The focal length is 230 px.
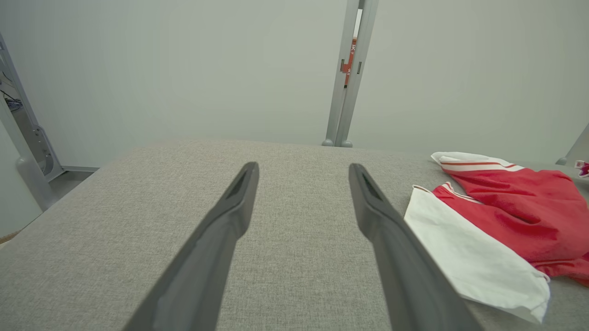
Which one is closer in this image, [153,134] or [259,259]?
[259,259]

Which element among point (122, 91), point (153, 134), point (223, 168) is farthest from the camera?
point (153, 134)

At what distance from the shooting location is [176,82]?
0.66 m

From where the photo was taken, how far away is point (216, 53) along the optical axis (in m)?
0.63

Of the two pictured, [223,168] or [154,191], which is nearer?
[154,191]

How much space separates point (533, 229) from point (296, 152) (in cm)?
32.4

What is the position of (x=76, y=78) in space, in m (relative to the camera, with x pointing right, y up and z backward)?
(-0.651, 0.240, -0.640)

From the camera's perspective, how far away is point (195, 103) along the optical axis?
697mm

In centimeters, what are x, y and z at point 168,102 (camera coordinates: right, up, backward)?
(-39.2, 17.6, -69.2)

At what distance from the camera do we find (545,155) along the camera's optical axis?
0.85m

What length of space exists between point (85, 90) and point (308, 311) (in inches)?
34.29

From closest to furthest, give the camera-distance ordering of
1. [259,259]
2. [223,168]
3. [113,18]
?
1. [259,259]
2. [223,168]
3. [113,18]

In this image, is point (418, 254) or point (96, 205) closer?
point (418, 254)

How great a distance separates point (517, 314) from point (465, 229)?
7.6 cm

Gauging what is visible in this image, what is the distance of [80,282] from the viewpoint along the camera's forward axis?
188 millimetres

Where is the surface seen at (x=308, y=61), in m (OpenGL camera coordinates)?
(0.041, 0.284, -0.651)

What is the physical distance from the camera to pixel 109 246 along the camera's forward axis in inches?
8.66

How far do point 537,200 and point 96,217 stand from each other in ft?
1.74

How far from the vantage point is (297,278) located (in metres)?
0.20

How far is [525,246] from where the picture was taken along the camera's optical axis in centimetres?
22.1

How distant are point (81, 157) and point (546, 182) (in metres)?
1.22

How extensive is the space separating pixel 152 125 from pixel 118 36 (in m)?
0.26

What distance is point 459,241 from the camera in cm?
22.0
